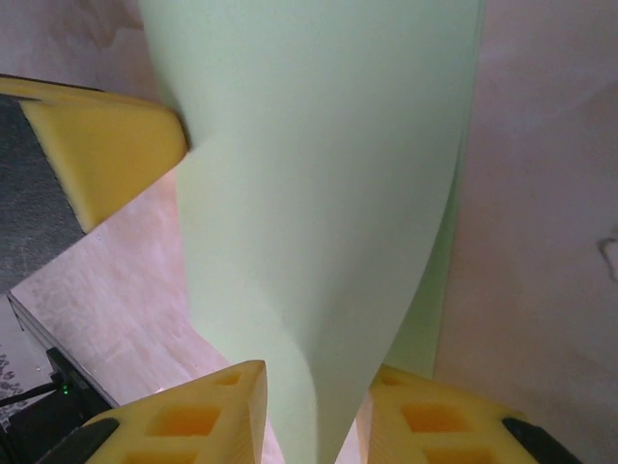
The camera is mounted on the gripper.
Own-frame vertical TCP shift toward the paper at (323,108): up
fingers to the paper at (323,108) forward along the tool axis: 2 cm
